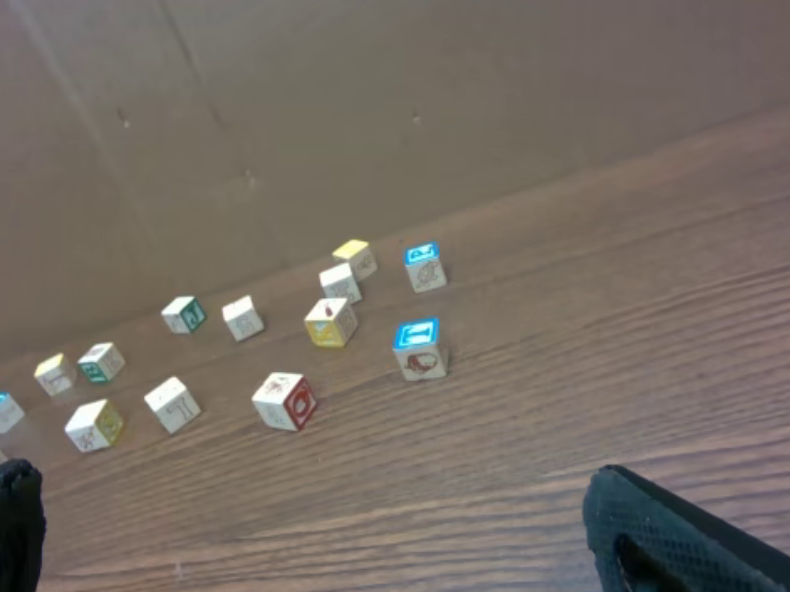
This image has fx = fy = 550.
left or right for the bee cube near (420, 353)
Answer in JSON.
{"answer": "right"}
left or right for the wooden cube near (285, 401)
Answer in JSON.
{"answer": "left"}
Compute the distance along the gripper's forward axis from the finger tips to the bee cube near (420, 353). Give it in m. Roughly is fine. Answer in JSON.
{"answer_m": 0.25}
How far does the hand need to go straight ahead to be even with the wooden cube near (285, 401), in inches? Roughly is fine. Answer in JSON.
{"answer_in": 9}
